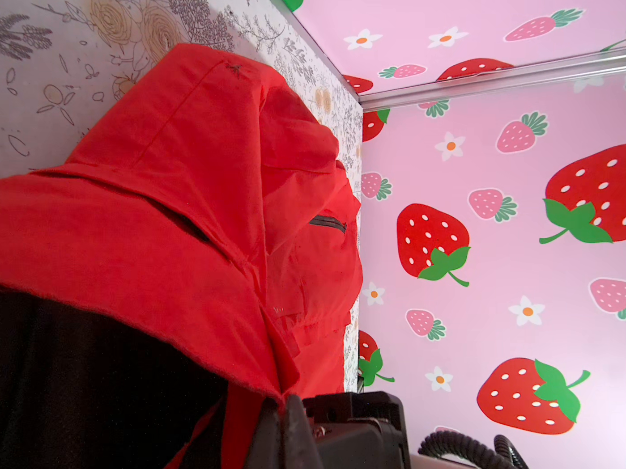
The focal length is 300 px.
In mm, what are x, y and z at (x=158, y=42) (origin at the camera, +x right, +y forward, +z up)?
(-113, 208, 131)

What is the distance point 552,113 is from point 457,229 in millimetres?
282

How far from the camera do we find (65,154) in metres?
0.157

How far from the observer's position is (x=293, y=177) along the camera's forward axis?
0.274m

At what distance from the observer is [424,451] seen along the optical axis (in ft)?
0.573

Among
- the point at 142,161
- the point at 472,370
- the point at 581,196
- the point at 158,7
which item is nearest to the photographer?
the point at 142,161

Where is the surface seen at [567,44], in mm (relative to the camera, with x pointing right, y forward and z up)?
(450, 573, 318)

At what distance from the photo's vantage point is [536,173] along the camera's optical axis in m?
0.678

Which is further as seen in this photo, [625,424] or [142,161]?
[625,424]

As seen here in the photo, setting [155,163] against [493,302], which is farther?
[493,302]

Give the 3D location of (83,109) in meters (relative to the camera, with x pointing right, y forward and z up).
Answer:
(-0.135, 0.164, 0.069)

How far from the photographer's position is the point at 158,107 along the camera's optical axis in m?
0.162

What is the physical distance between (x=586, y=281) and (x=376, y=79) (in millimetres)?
585

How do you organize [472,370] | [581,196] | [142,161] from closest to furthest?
[142,161], [581,196], [472,370]

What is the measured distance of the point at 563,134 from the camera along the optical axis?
65.4 centimetres

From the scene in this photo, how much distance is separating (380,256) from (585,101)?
50.4cm

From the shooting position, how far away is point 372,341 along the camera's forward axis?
85.3cm

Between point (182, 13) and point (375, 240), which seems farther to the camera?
point (375, 240)

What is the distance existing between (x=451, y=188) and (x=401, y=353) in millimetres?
419

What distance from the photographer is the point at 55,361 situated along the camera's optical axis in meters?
0.124

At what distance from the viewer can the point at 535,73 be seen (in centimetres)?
64.9

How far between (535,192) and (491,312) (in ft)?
0.871

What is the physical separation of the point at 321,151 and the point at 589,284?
0.685m
